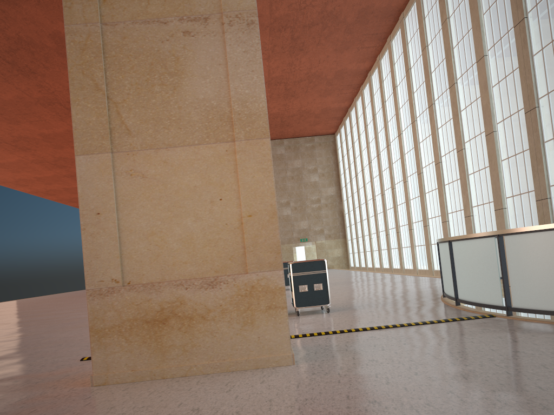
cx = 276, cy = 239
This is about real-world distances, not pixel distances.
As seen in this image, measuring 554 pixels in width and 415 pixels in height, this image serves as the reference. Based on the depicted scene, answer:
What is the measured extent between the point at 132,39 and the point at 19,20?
26421mm

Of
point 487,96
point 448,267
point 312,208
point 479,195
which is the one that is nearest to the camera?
point 448,267

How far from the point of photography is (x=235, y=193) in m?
7.44

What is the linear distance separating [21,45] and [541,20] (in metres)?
30.1

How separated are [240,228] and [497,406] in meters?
4.28

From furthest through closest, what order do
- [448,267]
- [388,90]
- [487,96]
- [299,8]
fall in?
[388,90] > [299,8] > [487,96] > [448,267]

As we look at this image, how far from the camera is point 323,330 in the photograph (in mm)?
10410

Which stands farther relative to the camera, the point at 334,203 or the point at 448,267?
the point at 334,203

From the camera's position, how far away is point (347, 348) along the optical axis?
8.17 metres

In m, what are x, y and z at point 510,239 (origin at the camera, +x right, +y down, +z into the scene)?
(4.61, 0.02, 9.46)

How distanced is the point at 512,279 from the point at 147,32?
808 cm

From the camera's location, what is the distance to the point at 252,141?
7460mm

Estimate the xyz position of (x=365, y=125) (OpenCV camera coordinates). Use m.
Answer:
(8.36, -10.77, 45.27)

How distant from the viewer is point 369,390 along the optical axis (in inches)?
218

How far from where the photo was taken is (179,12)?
7.57 metres

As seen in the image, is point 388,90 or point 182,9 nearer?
point 182,9

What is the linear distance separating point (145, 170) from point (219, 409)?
3.88 meters

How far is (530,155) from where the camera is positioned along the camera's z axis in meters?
18.9

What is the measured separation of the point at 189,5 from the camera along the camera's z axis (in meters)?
7.57

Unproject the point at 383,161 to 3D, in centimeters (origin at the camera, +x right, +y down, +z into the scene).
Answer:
(905, -661, 4074)

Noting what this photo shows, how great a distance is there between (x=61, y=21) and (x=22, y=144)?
1115 inches

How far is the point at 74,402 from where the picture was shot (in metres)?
6.32

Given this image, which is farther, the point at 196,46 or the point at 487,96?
the point at 487,96
